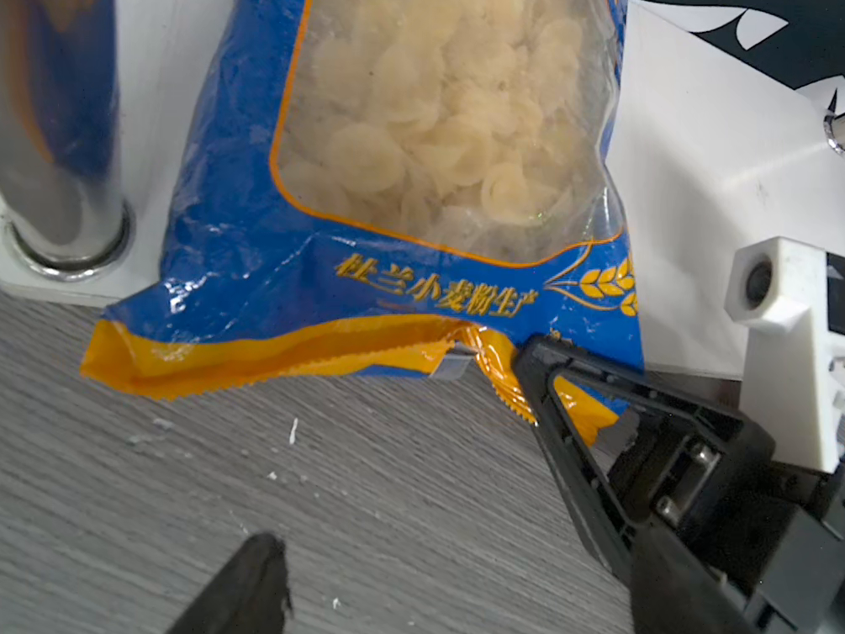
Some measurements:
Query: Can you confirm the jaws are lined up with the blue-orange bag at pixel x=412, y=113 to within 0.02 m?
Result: No.
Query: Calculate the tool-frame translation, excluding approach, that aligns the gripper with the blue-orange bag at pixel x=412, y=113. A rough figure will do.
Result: 1 cm to the left; 4 cm up.
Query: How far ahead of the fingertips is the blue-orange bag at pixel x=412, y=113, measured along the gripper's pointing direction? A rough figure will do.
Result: 12 cm.
